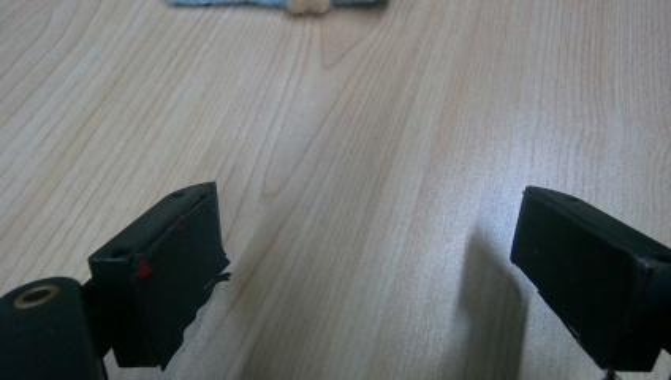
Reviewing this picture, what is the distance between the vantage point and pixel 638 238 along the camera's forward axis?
2.46 inches

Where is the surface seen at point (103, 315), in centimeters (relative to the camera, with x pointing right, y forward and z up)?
(-4.1, 6.1, -2.2)

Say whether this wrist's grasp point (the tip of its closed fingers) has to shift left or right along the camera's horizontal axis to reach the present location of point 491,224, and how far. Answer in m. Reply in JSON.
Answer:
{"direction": "right", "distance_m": 0.040}

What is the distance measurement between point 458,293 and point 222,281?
0.231 feet

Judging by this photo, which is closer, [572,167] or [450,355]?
[450,355]

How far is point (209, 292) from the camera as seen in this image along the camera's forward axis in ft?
0.303

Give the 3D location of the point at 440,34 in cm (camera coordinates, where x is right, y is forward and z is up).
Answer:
(4.4, 14.3, 6.5)

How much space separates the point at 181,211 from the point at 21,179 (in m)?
0.092

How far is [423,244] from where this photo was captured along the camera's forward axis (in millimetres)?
107

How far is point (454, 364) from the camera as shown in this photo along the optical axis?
0.093 m

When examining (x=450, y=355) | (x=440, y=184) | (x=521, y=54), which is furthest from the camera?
(x=521, y=54)

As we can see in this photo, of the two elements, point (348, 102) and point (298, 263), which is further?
point (348, 102)

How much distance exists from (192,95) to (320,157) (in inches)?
2.29

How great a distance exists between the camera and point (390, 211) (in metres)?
0.112

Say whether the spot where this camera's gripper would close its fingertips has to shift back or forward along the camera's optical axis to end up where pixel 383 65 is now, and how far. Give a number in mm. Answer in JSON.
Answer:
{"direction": "forward", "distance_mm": 23}

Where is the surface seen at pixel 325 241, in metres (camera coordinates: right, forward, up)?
(-0.003, 0.108, -0.016)

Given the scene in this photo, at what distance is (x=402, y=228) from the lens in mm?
109

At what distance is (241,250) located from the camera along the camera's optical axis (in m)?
0.108

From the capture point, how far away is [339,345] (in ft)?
0.315

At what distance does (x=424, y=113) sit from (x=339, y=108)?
0.032 m

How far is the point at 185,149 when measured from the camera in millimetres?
124

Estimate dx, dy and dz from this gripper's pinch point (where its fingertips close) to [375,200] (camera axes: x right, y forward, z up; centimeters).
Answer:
(0.4, 0.0, 0.4)

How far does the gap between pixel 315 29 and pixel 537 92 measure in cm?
9.2

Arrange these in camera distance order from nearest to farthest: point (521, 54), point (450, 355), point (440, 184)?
1. point (450, 355)
2. point (440, 184)
3. point (521, 54)

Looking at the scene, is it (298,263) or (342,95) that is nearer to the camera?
(298,263)

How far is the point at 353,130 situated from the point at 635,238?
0.278ft

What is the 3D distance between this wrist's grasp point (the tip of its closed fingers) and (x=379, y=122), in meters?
0.035
